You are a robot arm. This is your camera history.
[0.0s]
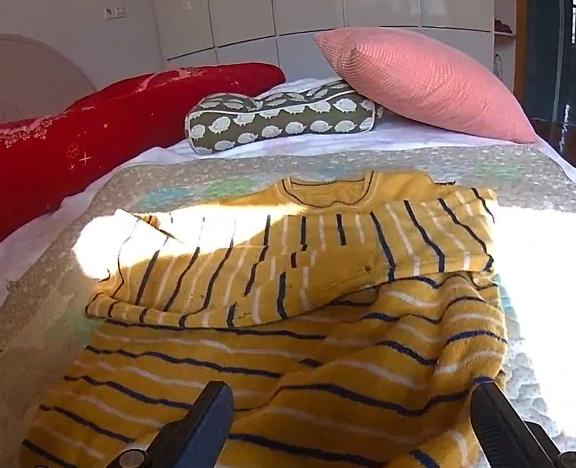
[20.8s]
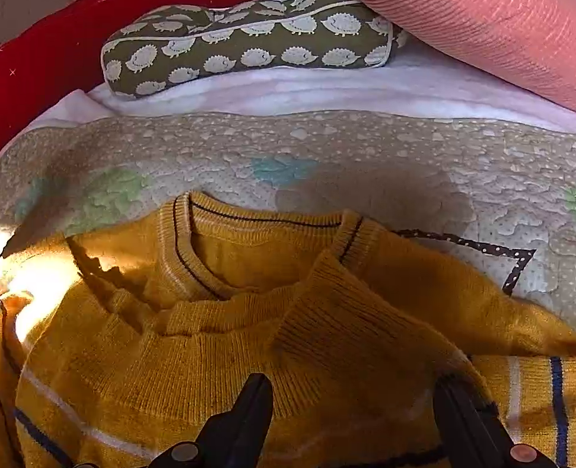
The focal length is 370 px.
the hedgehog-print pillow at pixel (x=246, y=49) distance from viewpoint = 41.1cm
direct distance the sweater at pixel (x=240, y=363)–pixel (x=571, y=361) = 14.6cm
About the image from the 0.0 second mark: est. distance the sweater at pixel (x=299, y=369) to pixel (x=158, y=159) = 62.8cm
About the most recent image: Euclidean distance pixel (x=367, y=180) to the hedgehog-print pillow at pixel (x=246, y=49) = 27.6cm
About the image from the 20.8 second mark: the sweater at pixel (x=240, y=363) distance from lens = 14.7cm
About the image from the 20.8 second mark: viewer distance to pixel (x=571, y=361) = 11.5cm
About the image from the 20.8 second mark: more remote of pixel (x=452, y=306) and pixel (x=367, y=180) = pixel (x=367, y=180)
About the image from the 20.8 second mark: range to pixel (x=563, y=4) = 22.1cm
